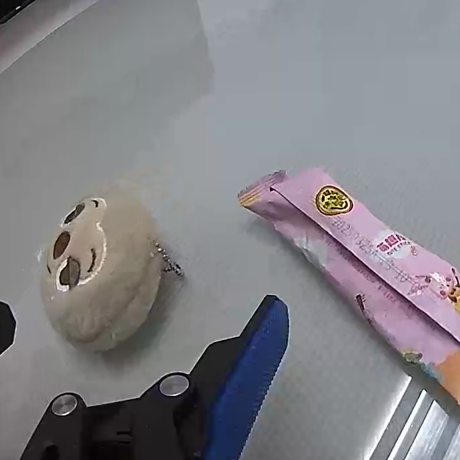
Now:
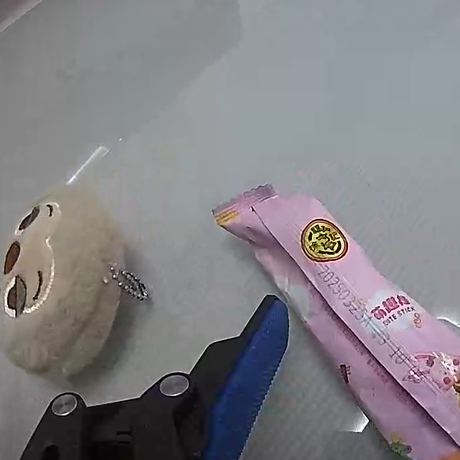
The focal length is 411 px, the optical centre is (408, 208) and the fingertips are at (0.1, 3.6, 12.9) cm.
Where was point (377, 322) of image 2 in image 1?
[382, 253]
